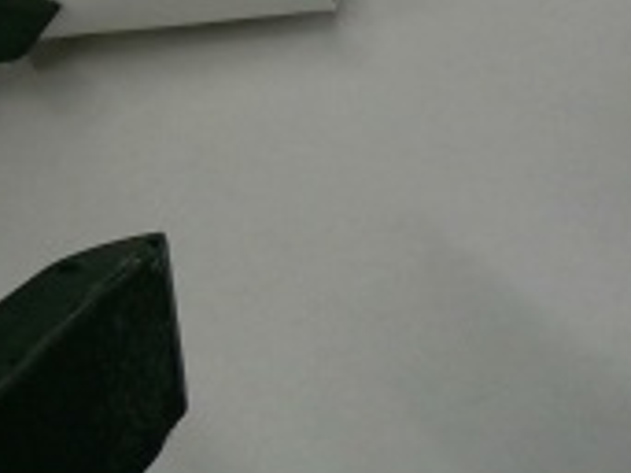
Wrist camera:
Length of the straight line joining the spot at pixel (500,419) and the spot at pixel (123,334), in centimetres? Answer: I get 7.2 centimetres.
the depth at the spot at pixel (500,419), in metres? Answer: That's 0.132 metres.
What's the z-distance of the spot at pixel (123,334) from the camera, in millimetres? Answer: Around 84 millimetres.
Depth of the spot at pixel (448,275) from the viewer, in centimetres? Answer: It's roughly 15.0 centimetres from the lens.
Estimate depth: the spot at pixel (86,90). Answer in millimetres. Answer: Maybe 207 millimetres.
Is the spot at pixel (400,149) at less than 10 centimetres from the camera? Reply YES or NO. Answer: NO
